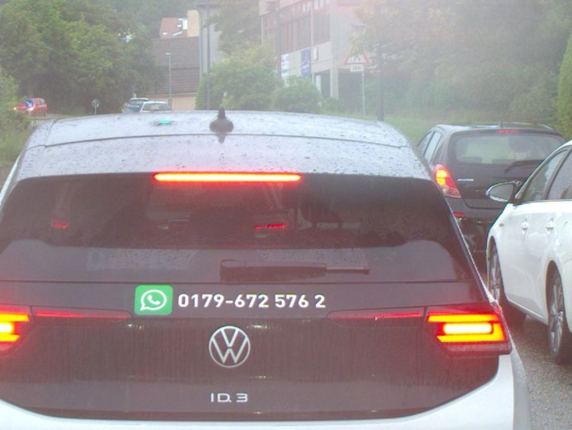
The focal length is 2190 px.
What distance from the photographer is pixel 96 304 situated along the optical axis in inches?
227

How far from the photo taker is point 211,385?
5.83m

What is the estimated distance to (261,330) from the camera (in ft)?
19.1

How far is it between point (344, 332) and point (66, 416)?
0.78m

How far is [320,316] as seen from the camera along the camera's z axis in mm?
5818

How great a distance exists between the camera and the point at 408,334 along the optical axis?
19.5ft

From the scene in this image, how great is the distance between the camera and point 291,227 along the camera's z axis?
581 cm

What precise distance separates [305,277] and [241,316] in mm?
198

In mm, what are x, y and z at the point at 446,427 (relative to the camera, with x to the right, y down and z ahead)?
(425, 557, 5836)

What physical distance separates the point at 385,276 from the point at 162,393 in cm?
66

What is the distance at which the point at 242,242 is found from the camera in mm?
5844

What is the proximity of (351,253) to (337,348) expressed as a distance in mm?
256

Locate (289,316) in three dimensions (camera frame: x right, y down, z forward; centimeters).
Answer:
(1, 26, 577)

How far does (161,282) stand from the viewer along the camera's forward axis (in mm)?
5809

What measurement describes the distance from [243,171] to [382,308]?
21.0 inches

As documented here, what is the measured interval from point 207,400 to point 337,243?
0.53 meters

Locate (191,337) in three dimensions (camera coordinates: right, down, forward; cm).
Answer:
(-25, 32, 577)

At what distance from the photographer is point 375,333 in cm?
592
